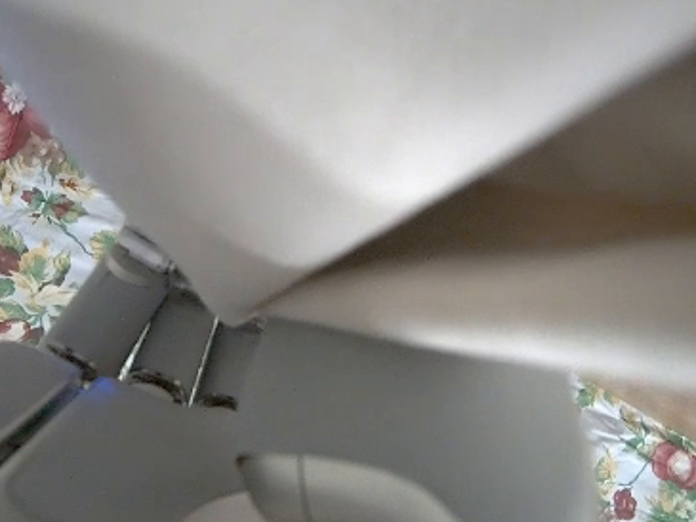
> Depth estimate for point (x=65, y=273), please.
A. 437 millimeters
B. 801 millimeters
A
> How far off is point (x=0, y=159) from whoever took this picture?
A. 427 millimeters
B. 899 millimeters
A
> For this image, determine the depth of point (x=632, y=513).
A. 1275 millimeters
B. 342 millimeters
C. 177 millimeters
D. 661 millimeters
D
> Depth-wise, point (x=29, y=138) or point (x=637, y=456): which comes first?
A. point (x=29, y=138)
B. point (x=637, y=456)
A
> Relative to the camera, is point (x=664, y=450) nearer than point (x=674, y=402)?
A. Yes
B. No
B
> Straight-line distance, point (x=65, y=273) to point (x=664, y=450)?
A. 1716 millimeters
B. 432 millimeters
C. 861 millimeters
C
